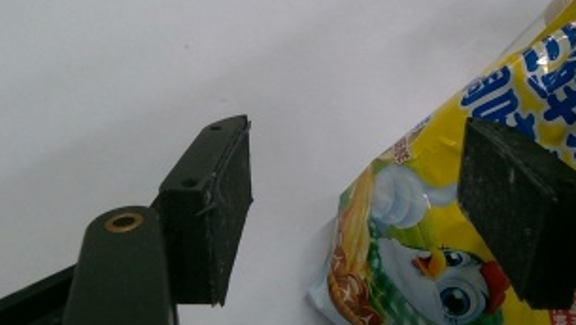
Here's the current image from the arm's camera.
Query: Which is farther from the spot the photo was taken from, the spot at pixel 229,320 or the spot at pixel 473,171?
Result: The spot at pixel 229,320 is the more distant one.
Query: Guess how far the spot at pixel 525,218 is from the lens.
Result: About 0.075 m from the camera.
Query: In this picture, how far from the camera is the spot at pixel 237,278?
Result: Depth: 0.209 m.
